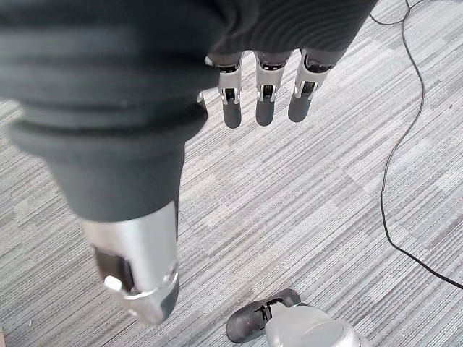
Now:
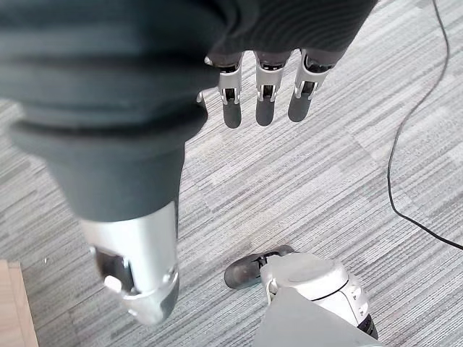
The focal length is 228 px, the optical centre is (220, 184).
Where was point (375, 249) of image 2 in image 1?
[380, 286]
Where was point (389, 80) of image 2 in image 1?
[371, 116]
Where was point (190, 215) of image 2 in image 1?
[186, 262]
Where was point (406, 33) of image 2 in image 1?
[381, 71]
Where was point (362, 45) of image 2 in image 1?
[343, 85]
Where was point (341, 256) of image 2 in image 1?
[347, 296]
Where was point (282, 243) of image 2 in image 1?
[285, 287]
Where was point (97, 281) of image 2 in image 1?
[87, 343]
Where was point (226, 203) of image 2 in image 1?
[223, 246]
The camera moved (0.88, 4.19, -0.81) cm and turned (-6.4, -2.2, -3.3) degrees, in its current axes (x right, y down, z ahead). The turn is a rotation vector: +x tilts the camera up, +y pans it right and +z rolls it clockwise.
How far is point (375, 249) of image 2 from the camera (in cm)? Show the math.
In image 1: (380, 286)
Lens distortion: small
Corrected for the turn = (380, 286) rotated by (6.4, 2.2, 3.3) degrees = (380, 268)
Disparity in y = 268 − 249 = 19 px
Pixels from centre = 268 − 184 = 84 px
Depth = (focal length × move down − pixels from centre × move ahead) ÷ disparity = (228 × 4.19 − 84 × (-0.81)) ÷ 19 = (955.32 − (-68.04)) ÷ 19 = 1023.36 ÷ 19 = 53.9 cm
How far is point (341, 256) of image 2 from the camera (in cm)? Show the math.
In image 1: (347, 296)
Lens distortion: small
Corrected for the turn = (347, 296) rotated by (6.4, 2.2, 3.3) degrees = (346, 275)
Disparity in y = 275 − 256 = 19 px
Pixels from centre = 275 − 184 = 91 px
Depth = (focal length × move down − pixels from centre × move ahead) ÷ disparity = (228 × 4.19 − 91 × (-0.81)) ÷ 19 = (955.32 − (-73.71)) ÷ 19 = 1029.03 ÷ 19 = 54.2 cm
